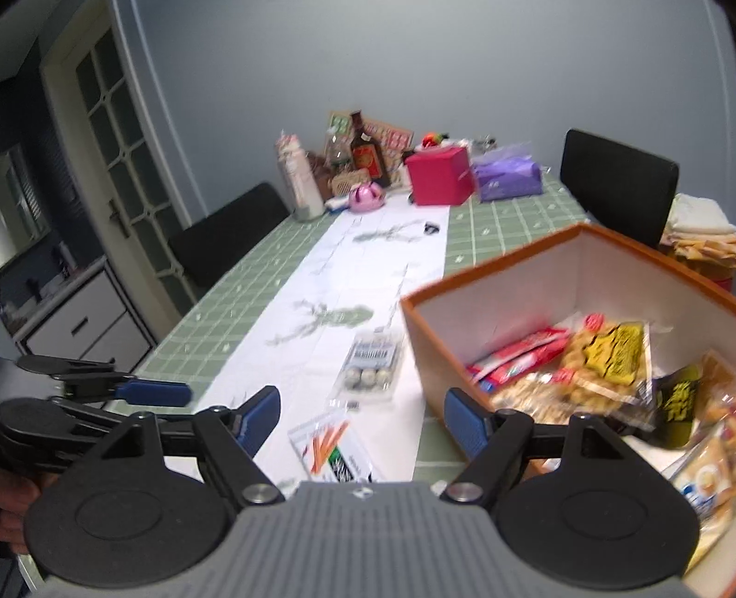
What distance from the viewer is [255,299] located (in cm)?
62.3

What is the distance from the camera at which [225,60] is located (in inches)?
36.01

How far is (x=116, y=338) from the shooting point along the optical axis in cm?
165.0

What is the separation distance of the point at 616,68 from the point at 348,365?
3.591 ft

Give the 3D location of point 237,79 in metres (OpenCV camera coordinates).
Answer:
(-0.440, -0.750, 0.953)

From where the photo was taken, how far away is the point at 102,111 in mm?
1205

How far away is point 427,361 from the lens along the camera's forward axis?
0.257 meters

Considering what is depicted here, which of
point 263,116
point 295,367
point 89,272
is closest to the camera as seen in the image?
point 295,367

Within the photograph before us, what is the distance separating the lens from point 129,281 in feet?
5.581

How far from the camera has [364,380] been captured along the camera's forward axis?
0.355 m

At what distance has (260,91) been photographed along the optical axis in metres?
0.967

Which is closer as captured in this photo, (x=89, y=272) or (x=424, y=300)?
(x=424, y=300)

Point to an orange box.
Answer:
(438, 364)

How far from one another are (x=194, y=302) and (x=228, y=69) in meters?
1.288

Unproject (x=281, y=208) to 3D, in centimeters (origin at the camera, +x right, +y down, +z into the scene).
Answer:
(-27.3, -28.6, 105.1)

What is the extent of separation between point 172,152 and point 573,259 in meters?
1.421

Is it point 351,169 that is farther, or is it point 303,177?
point 351,169

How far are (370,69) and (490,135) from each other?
0.402 metres
